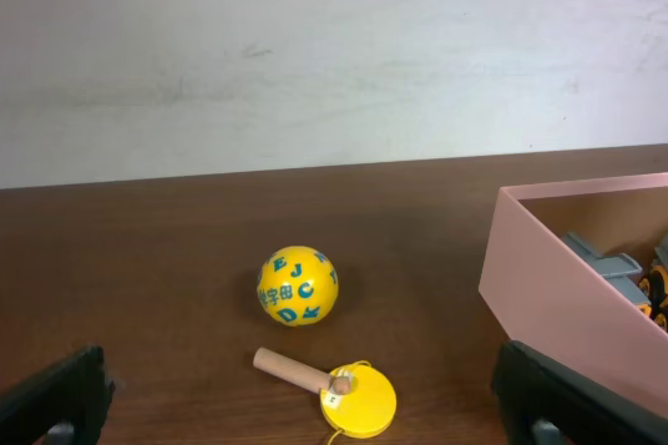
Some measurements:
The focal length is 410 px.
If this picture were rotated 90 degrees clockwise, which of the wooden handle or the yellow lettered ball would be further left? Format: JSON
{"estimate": "the wooden handle"}

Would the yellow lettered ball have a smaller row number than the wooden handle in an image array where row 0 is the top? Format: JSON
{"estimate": "yes"}

